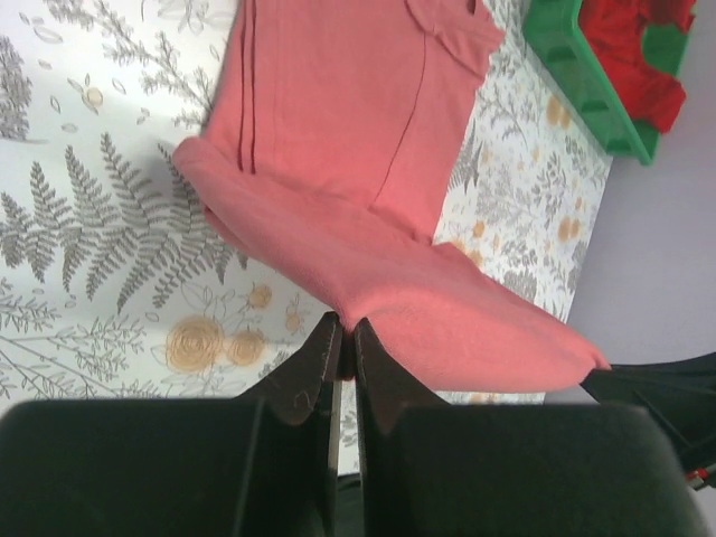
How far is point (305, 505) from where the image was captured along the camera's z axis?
0.058m

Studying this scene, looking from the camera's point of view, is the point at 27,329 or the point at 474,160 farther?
the point at 474,160

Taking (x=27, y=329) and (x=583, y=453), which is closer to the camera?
(x=583, y=453)

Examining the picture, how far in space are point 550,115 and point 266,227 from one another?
51.0 cm

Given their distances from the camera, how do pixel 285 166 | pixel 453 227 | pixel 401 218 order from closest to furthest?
1. pixel 285 166
2. pixel 401 218
3. pixel 453 227

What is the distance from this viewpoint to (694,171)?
2.232 feet

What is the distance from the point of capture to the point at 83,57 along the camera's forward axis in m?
0.224

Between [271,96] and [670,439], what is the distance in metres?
0.357

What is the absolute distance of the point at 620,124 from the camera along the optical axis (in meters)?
0.587

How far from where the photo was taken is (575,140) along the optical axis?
2.048ft

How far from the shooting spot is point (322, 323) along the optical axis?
13.2 centimetres

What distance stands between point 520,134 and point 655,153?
0.363 meters

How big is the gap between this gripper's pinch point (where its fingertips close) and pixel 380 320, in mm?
16

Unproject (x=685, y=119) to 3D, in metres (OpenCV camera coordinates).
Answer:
(0.543, -0.248, 0.700)

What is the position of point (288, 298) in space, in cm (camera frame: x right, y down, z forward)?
(-4.7, 2.0, 34.0)

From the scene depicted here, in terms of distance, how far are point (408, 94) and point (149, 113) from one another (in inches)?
8.41

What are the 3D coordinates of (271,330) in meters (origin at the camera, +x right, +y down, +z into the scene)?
(-0.060, 0.044, 0.336)

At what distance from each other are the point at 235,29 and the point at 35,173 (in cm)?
14.5

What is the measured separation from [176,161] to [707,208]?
2.518 ft

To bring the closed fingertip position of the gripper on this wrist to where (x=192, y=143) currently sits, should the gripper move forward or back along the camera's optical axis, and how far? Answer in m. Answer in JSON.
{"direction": "forward", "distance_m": 0.101}

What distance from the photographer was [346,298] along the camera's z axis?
0.481 feet

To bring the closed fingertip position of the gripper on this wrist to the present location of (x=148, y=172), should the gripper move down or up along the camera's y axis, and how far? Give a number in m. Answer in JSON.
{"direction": "up", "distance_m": 0.076}

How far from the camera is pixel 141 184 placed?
0.835 feet

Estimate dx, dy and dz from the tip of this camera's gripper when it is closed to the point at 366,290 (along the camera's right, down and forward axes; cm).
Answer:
(0.7, -1.2, 0.3)

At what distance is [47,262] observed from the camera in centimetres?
23.1

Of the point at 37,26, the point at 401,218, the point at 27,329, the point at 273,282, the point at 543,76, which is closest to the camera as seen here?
the point at 37,26

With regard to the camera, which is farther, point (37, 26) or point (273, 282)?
point (273, 282)
